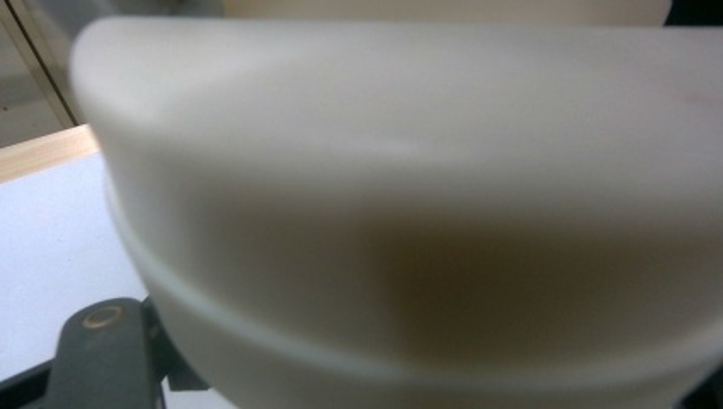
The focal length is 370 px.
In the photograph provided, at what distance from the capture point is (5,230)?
182 mm

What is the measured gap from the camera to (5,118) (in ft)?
3.303

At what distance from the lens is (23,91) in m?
1.011

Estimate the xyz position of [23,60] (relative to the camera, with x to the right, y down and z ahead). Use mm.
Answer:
(-907, -387, 986)

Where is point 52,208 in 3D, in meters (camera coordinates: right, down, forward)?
(-0.164, 0.002, 0.194)

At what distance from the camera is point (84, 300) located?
152 mm

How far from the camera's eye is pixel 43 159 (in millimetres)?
272

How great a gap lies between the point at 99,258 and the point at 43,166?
0.513 ft

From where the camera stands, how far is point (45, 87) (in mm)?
1040

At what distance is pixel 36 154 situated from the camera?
277 mm

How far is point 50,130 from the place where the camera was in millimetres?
1095

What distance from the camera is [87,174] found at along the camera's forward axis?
218 millimetres

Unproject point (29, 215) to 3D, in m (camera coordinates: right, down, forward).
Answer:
(-0.172, 0.006, 0.190)
